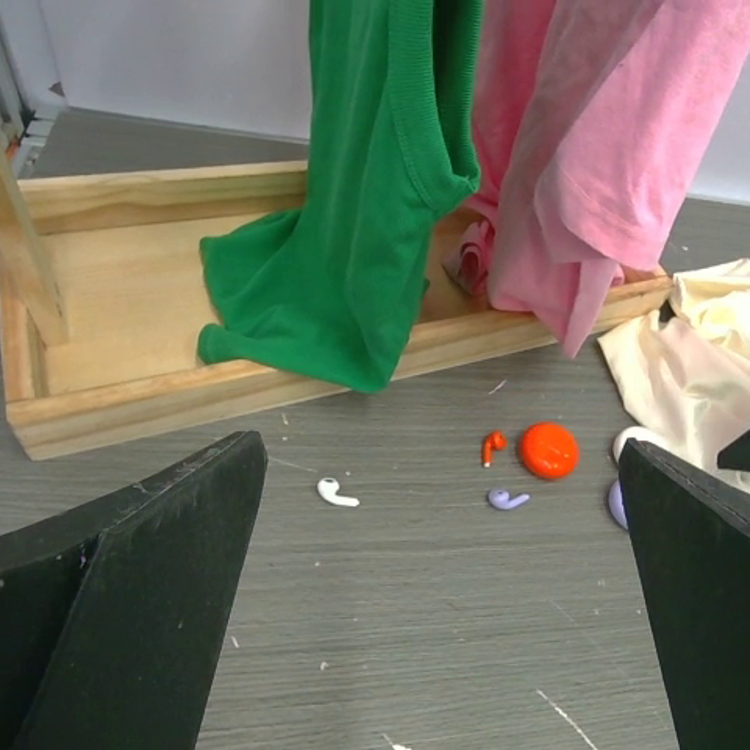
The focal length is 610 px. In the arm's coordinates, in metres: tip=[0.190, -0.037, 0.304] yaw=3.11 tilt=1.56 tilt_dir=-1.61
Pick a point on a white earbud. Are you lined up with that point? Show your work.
White earbud: at (328, 488)
Where the gripper would land, going straight down: (334, 695)
Offset right in the picture ≈ -0.019 m
Offset up in the picture ≈ 0.134 m
Picture right, in the arm's axes = (cos(yaw), sin(yaw)) = (cos(3.11), sin(3.11)) = (-1.000, 0.032)
Picture up, in the arm's axes = (-sin(yaw), cos(yaw)) = (-0.032, -1.000)
Move = offset right × picture right + offset up × picture up = -0.019 × (-1.000, 0.032) + 0.134 × (-0.032, -1.000) = (0.015, -0.135) m
New position = tip + move = (0.190, -0.037) + (0.015, -0.135) = (0.205, -0.172) m
Length of the move = √(0.015² + (-0.135)²) = 0.136 m
Lined up (within 0.02 m)? 0.136 ≥ 0.02, so no
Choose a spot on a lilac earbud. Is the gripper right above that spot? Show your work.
Lilac earbud: at (499, 499)
Where the gripper would land, going straight down: (334, 695)
Offset right in the picture ≈ 0.110 m
Offset up in the picture ≈ 0.141 m
Picture right, in the arm's axes = (cos(yaw), sin(yaw)) = (cos(3.11), sin(3.11)) = (-1.000, 0.032)
Picture up, in the arm's axes = (-sin(yaw), cos(yaw)) = (-0.032, -1.000)
Move = offset right × picture right + offset up × picture up = 0.110 × (-1.000, 0.032) + 0.141 × (-0.032, -1.000) = (-0.115, -0.137) m
New position = tip + move = (0.190, -0.037) + (-0.115, -0.137) = (0.075, -0.174) m
Length of the move = √((-0.115)² + (-0.137)²) = 0.179 m
Lined up (within 0.02 m)? 0.179 ≥ 0.02, so no
